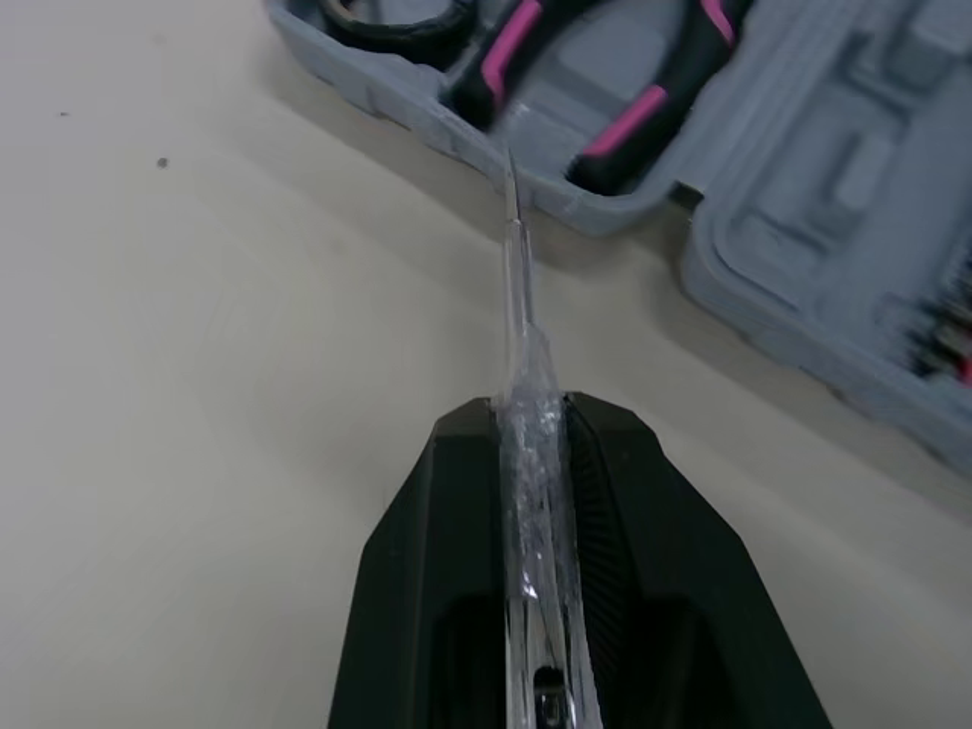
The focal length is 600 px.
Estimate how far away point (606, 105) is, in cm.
15.7
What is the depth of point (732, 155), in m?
0.14
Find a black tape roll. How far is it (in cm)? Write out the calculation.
Position in the image: (433, 41)
Edges: (328, 34), (471, 34)
Apparent span = 471 - 328 = 143 px
Real span ≈ 3.8 cm
Distance from the camera = focal length * real span / apparent span = 600 * 3.8 / 143 = 15.9 cm
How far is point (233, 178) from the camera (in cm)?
15.7
